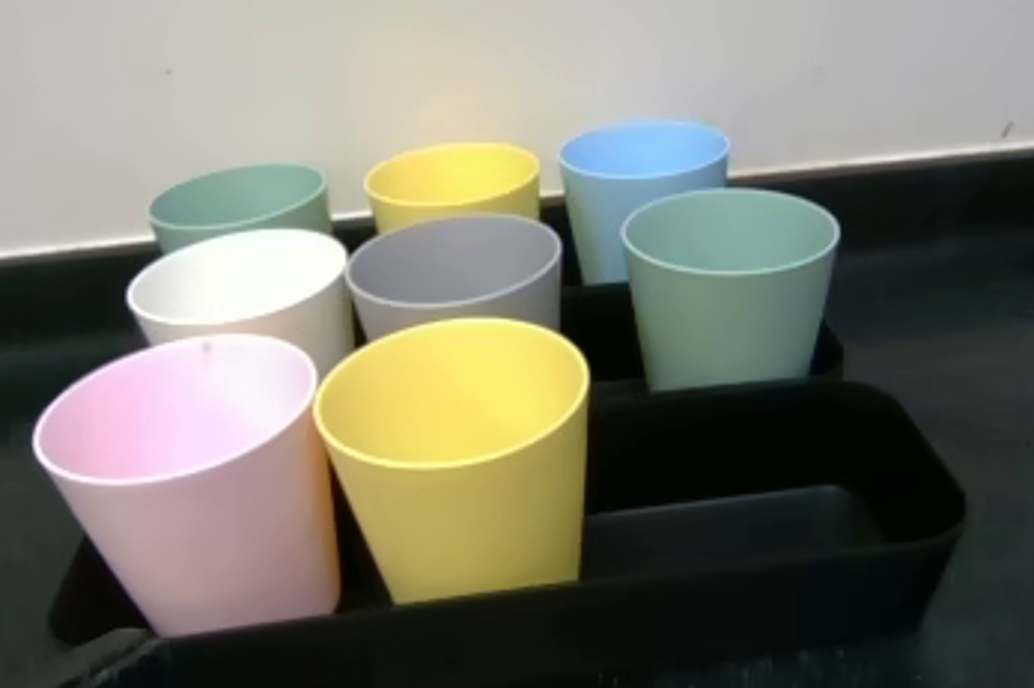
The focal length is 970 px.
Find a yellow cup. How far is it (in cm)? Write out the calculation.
Location: (448, 406)
Endpoints: (442, 324), (479, 589)
Size in pixels = sqrt((479 - 442)^2 + (589 - 324)^2) = 268 px
Real size ≈ 8.1 cm
Distance from the camera = focal length * real size / size in pixels = 970 * 8.1 / 268 = 29.3 cm
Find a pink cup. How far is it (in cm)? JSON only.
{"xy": [177, 442], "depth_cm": 29.7}
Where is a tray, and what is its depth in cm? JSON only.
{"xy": [773, 495], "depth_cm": 35.3}
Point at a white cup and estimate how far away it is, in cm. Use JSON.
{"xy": [251, 281], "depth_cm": 36.8}
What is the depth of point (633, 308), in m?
0.37
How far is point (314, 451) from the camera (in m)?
0.27
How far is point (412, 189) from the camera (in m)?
0.44
